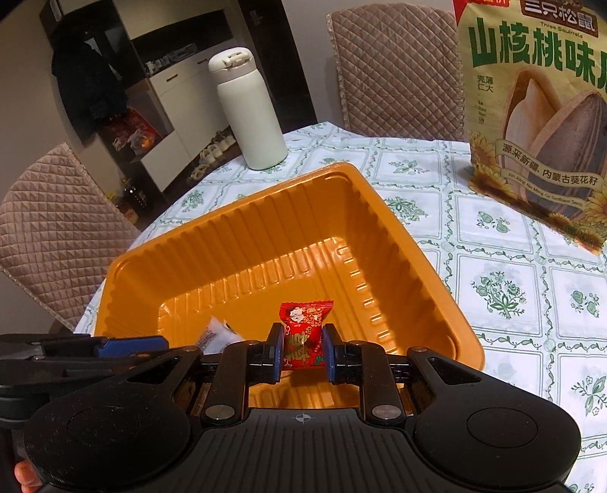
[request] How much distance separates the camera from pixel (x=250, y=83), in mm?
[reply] Close to 311 mm.
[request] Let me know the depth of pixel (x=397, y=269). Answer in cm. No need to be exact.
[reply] That's 19 cm.
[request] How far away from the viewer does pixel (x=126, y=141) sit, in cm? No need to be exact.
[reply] I'd estimate 172 cm.
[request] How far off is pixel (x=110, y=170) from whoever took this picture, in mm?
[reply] It's roughly 1743 mm from the lens.
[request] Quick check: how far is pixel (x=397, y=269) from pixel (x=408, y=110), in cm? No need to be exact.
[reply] About 85 cm apart.
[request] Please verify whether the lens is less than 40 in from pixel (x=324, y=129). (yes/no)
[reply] Yes
